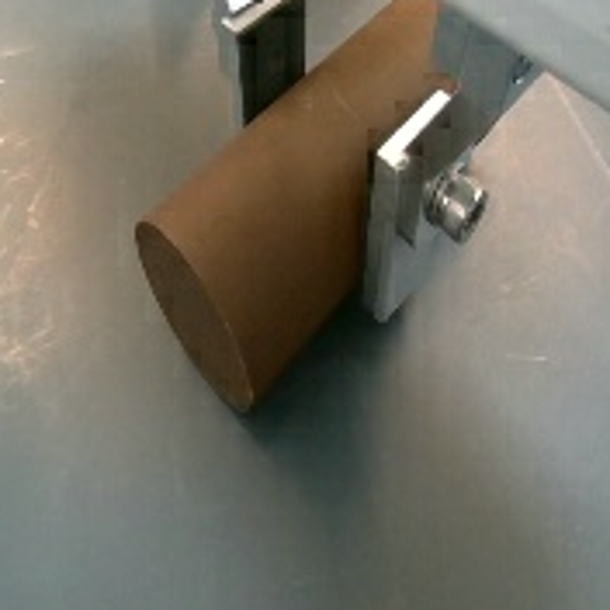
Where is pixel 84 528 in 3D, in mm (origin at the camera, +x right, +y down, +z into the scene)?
(-50, 38, 122)

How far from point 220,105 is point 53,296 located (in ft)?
0.24

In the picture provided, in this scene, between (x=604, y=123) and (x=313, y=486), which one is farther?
(x=604, y=123)

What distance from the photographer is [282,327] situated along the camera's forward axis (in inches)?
4.98

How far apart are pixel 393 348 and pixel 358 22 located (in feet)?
0.36

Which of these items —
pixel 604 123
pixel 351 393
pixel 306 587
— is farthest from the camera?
pixel 604 123

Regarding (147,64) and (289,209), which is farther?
(147,64)

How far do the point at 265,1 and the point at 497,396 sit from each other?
9.7cm

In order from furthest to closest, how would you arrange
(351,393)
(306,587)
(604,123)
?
(604,123) > (351,393) > (306,587)

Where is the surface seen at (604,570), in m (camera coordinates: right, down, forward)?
(0.066, 0.044, 0.118)

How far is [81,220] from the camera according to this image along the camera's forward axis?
0.16 metres

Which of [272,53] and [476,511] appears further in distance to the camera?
[272,53]

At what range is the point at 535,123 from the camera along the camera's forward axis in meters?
0.18

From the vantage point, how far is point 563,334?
14.5 centimetres

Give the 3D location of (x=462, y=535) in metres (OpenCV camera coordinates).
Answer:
(0.036, 0.039, 0.121)

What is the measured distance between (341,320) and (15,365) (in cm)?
8.7

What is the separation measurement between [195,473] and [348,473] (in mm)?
36

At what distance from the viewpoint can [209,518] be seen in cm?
12.3

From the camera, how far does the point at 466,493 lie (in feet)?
0.41

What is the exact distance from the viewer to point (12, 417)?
0.440 ft

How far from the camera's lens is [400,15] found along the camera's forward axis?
156mm

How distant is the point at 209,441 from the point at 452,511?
59mm

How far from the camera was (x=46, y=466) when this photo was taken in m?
0.13
